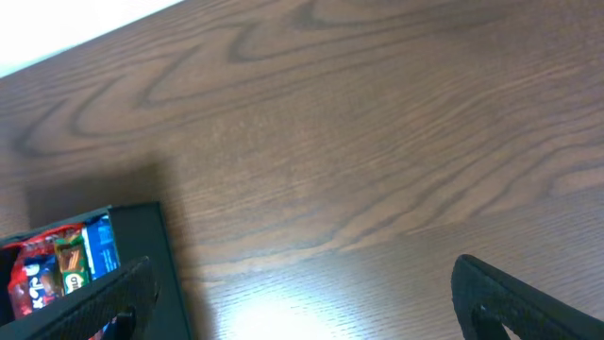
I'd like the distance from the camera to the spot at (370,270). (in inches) 13.1
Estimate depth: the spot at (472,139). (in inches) 12.6
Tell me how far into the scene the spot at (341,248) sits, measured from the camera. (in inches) 13.3
